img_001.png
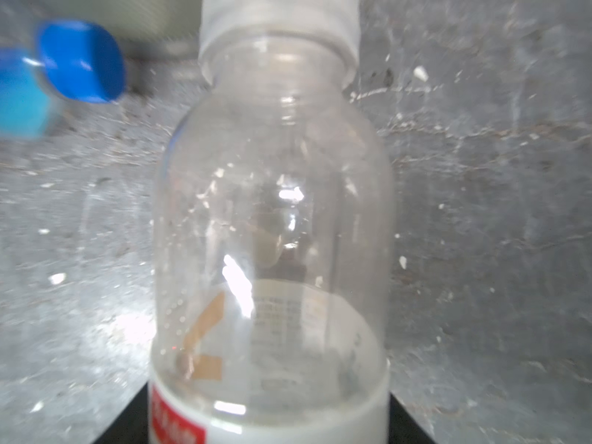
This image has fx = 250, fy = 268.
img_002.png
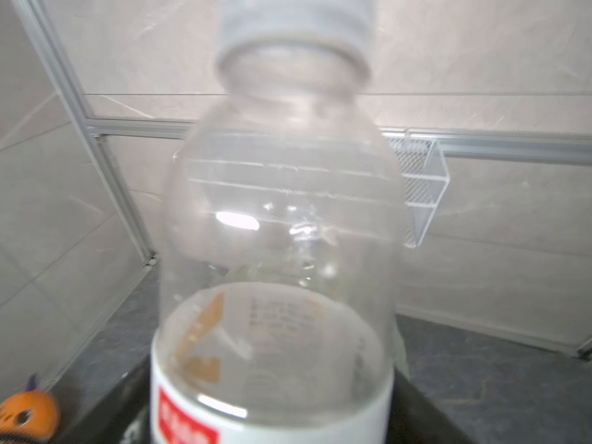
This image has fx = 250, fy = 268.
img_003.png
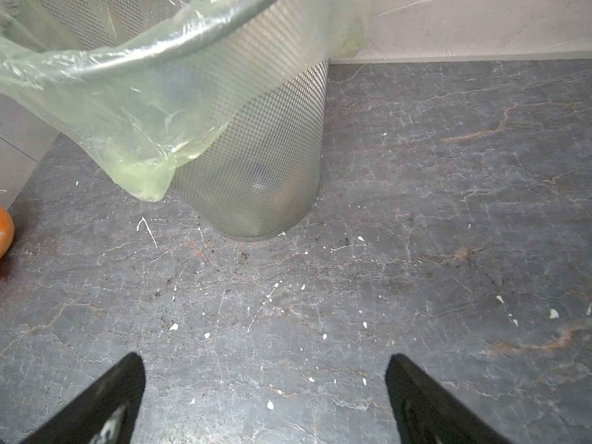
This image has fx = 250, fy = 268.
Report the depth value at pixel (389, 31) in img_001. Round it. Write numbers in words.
sixteen centimetres
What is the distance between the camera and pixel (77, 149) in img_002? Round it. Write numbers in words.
fifty-seven centimetres
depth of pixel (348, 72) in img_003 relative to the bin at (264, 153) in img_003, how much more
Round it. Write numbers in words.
twenty-eight centimetres
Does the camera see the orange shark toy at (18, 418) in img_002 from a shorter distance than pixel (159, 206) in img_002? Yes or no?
yes
